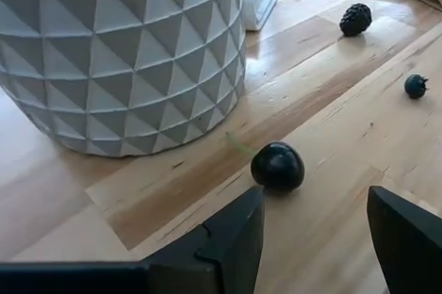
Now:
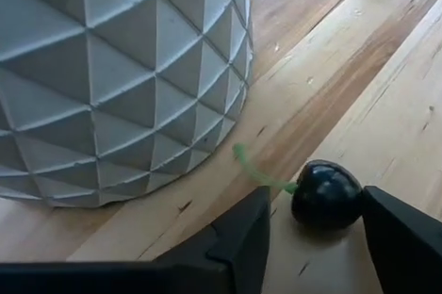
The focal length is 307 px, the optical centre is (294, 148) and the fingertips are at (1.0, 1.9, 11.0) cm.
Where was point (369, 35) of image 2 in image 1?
[336, 74]
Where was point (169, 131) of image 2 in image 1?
[176, 102]
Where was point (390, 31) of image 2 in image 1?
[352, 73]
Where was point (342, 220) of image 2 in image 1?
[287, 182]
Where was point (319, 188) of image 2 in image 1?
[273, 157]
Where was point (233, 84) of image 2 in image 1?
[224, 84]
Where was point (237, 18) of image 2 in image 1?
[231, 41]
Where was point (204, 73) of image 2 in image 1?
[204, 69]
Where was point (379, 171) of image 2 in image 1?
[324, 158]
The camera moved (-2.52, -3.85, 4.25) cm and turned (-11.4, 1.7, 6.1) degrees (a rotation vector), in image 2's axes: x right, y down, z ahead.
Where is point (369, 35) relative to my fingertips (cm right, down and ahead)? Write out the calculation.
In image 1: (336, 74)
Lens distortion: small
Corrected for the turn = (336, 74) rotated by (11.4, -1.7, -6.1) degrees = (317, 2)
Parallax in x = 317 − 369 = -52 px
Pixels from centre = 317 − 294 = 23 px
Depth = (focal length × move right − pixels from centre × move ahead) ÷ parallax = (307 × (-2.52) − 23 × 4.25) ÷ (-52) = (-773.64 − 97.75) ÷ (-52) = -871.39 ÷ (-52) = 16.8 cm
Right of the camera ≈ 4.2 cm
Down from the camera ≈ -6.3 cm
From the fingertips = (right, down, depth) − fingertips = (4.2, -6.3, 16.8) − (1.0, 1.9, 11.0) = (3.2, -8.2, 5.8) cm
Between the fingers? no
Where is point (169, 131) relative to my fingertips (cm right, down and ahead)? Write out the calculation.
In image 1: (176, 102)
Lens distortion: small
Corrected for the turn = (176, 102) rotated by (11.4, -1.7, -6.1) degrees = (152, 50)
Parallax in y = 50 − 131 = -81 px
Pixels from centre = 50 − 148 = -98 px
Depth = (focal length × move down − pixels from centre × move ahead) ÷ parallax = (307 × (-3.85) − (-98) × 4.25) ÷ (-81) = (-1181.95 − (-416.5)) ÷ (-81) = -765.45 ÷ (-81) = 9.5 cm
Right of the camera = (x − centre x) × depth ÷ focal length = (169 − 294) × 9.5 ÷ 307 = -3.9 cm
Down from the camera = (y − centre y) × depth ÷ focal length = (131 − 148) × 9.5 ÷ 307 = -0.5 cm
From the fingertips = (right, down, depth) − fingertips = (-3.9, -0.5, 9.5) − (1.0, 1.9, 11.0) = (-4.9, -2.4, -1.5) cm
Between the fingers? no
